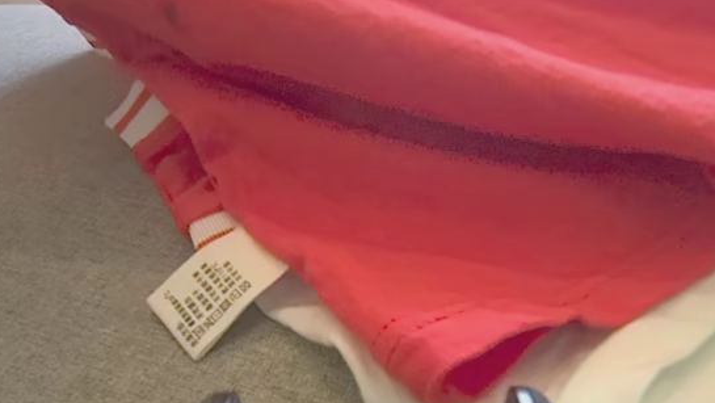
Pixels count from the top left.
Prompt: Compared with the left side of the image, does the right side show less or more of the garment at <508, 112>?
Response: more

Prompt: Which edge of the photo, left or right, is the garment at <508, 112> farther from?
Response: left

